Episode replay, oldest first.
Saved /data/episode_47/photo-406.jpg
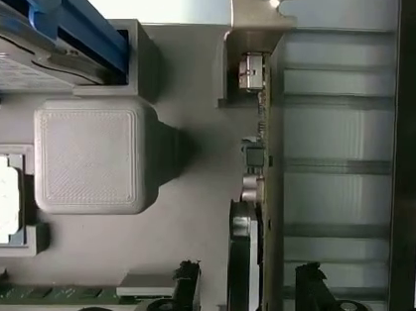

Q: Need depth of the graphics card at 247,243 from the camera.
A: 158 mm
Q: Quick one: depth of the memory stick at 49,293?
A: 228 mm
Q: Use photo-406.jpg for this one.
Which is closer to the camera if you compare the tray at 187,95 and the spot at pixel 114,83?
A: the spot at pixel 114,83
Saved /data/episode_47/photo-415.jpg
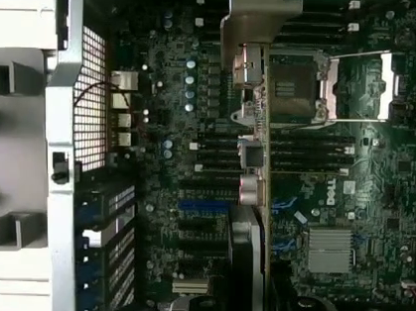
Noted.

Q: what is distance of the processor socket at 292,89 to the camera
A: 376 mm
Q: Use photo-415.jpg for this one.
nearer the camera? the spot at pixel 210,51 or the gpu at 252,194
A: the gpu at 252,194
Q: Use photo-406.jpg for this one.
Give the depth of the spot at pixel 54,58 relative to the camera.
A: 143 mm
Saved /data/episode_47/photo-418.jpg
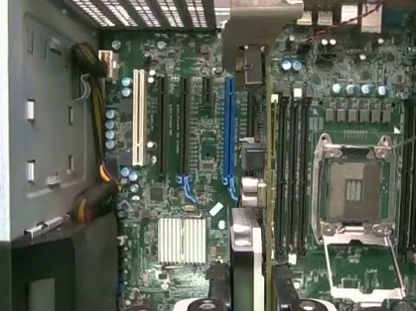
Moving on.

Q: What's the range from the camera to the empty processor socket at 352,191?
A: 354 mm
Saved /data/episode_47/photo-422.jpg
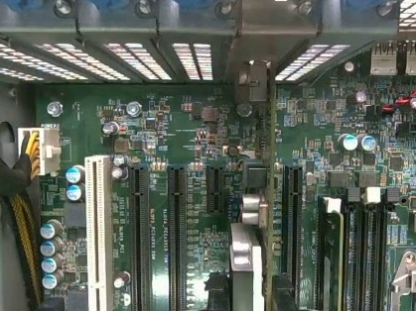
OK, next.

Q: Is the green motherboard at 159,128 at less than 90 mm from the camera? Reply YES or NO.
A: NO
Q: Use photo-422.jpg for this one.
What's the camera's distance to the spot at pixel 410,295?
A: 211 mm
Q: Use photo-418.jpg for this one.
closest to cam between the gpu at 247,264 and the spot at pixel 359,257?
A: the gpu at 247,264
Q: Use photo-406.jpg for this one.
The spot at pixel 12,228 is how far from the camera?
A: 226 mm
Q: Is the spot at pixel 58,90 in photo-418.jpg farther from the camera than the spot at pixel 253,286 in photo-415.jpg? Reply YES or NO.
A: YES
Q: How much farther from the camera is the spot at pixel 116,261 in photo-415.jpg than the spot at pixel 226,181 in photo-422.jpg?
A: 112 mm
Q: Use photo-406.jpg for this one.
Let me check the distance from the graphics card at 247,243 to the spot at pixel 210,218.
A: 80 mm
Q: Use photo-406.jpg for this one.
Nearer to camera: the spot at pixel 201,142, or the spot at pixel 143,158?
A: the spot at pixel 143,158
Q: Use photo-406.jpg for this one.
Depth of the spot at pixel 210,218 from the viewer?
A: 237 mm
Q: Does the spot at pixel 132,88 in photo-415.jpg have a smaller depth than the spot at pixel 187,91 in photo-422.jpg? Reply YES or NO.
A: NO
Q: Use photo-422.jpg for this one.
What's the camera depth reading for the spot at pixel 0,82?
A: 189 mm
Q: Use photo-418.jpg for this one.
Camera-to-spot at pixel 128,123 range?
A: 365 mm
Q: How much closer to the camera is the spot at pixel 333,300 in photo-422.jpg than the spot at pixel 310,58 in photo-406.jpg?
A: 32 mm
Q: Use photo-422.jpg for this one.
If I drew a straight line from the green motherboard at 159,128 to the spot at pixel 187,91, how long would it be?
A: 25 mm
